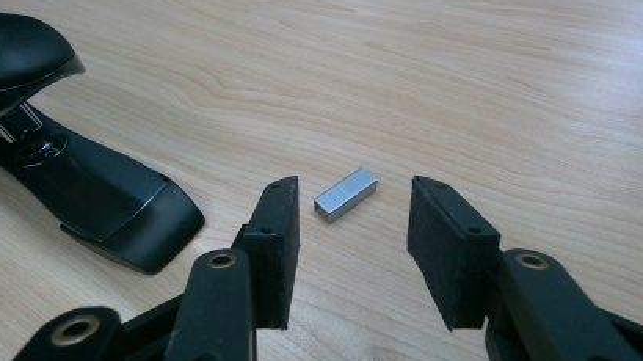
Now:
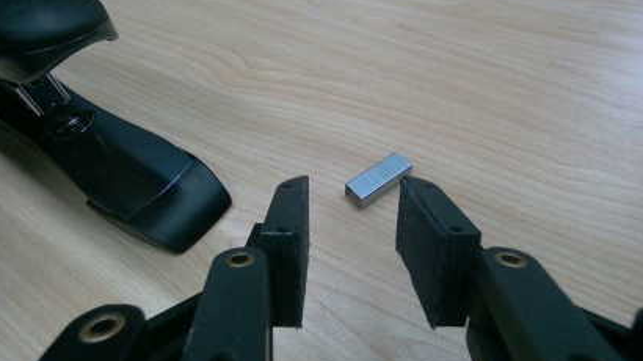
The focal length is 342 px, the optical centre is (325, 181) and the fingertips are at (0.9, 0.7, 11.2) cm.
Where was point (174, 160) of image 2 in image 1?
[148, 182]
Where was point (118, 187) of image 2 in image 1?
[91, 210]
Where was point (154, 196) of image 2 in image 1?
[127, 218]
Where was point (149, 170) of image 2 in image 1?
[123, 192]
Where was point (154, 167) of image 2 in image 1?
[128, 189]
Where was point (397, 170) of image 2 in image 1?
[363, 184]
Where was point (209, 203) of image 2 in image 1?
[182, 222]
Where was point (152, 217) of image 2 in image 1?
[126, 239]
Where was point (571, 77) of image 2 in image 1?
[527, 90]
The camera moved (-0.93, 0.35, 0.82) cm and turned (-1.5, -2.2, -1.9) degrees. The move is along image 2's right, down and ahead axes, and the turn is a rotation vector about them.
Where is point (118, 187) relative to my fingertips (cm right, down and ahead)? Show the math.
In image 1: (91, 210)
Lens distortion: small
Corrected for the turn = (91, 210) rotated by (1.5, 2.2, 1.9) degrees = (109, 193)
Disparity in x = 109 − 118 = -9 px, too small to triangulate
Depth ≈ 16.6 cm
Right of the camera = (x − centre x) × depth / focal length = (118 − 325) × 16.6 / 342 = -10.0 cm
Down from the camera = (y − centre y) × depth / focal length = (187 − 181) × 16.6 / 342 = 0.3 cm
From the fingertips = (right, down, depth) − fingertips = (-10.0, 0.3, 16.6) − (0.9, 0.7, 11.2) = (-10.9, -0.4, 5.4) cm
Between the fingers? no
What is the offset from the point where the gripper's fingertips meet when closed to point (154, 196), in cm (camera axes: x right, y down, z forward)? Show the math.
In image 1: (127, 218)
Lens distortion: small
Corrected for the turn = (127, 218) rotated by (1.5, 2.2, 1.9) degrees = (144, 202)
Disparity in x = 144 − 154 = -10 px
Pixels from centre = 144 − 325 = -181 px
Depth = (focal length × move right − pixels from centre × move ahead) / disparity = (342 × (-0.93) − (-181) × 0.82) / (-10) = (-318.06 − (-148.42)) / (-10) = -169.64 / (-10) = 17.0 cm
Right of the camera = (x − centre x) × depth / focal length = (154 − 325) × 17.0 / 342 = -8.5 cm
Down from the camera = (y − centre y) × depth / focal length = (196 − 181) × 17.0 / 342 = 0.7 cm
From the fingertips = (right, down, depth) − fingertips = (-8.5, 0.7, 17.0) − (0.9, 0.7, 11.2) = (-9.4, 0.0, 5.8) cm
Between the fingers? no
